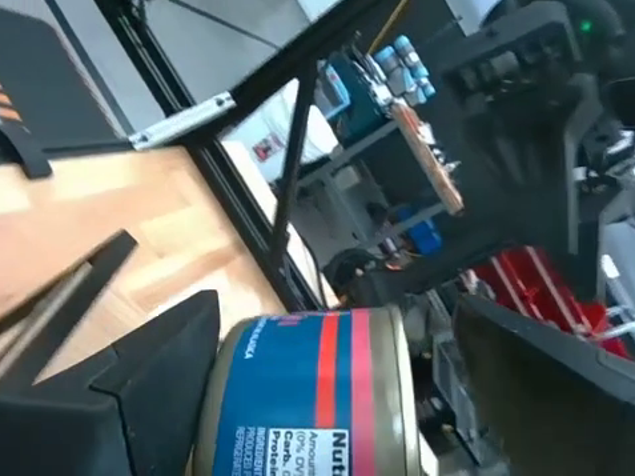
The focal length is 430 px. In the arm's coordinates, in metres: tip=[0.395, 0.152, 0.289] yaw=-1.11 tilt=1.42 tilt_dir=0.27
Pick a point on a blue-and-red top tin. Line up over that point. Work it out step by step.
Blue-and-red top tin: pixel (310, 395)
Spot straight below the gripper: below the image
Error right in the image ≈ -0.008 m
Error up in the image ≈ -0.028 m (as if seen from straight overhead; perspective puts the point's pixel above the landing spot)
Image right, in the arm's axes = (cos(yaw), sin(yaw)) = (cos(-1.11), sin(-1.11)) = (0.445, -0.896)
Image up, in the arm's axes = (-sin(yaw), cos(yaw)) = (0.896, 0.445)
Move = error right * image right + error up * image up = -0.008 * (0.445, -0.896) + (-0.028) * (0.896, 0.445) = (-0.029, -0.005) m
New position = tip + move = (0.395, 0.152) + (-0.029, -0.005) = (0.366, 0.147) m
Length of the move = sqrt((-0.029)^2 + (-0.005)^2) = 0.029 m
Lined up before the move (within 0.02 m)? 0.029 >= 0.02, so no
